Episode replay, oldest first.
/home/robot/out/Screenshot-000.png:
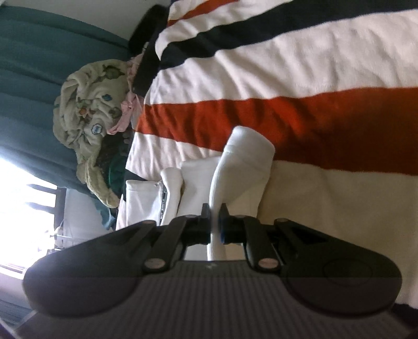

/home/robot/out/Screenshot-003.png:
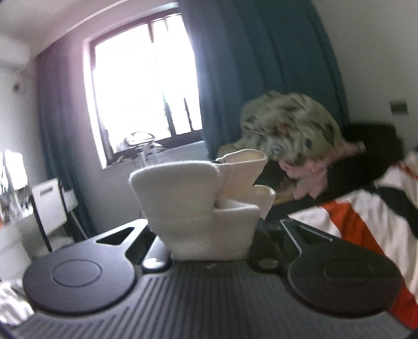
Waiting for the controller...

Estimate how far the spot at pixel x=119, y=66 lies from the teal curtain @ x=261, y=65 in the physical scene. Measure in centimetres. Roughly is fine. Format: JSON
{"value_cm": 143}
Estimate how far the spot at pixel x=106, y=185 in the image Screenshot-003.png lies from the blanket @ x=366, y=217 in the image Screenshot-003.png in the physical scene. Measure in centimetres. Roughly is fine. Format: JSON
{"value_cm": 199}
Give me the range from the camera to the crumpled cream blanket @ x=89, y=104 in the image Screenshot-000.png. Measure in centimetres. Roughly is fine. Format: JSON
{"value_cm": 102}
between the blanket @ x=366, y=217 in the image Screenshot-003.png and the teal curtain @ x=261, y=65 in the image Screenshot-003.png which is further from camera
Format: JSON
{"value": "teal curtain"}
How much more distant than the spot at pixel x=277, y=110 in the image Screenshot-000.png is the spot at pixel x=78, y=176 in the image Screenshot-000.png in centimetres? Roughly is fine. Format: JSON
{"value_cm": 99}
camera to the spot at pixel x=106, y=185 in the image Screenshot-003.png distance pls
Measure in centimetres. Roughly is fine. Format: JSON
{"value_cm": 172}
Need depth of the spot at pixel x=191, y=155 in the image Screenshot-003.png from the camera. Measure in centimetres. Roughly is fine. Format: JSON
{"value_cm": 168}
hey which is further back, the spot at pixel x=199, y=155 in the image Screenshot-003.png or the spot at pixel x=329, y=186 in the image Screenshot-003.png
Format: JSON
{"value": "spot at pixel x=199, y=155 in the image Screenshot-003.png"}
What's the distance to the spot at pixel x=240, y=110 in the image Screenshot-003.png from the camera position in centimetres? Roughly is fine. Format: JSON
{"value_cm": 153}
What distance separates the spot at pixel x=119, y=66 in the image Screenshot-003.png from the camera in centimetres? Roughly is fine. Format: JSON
{"value_cm": 169}
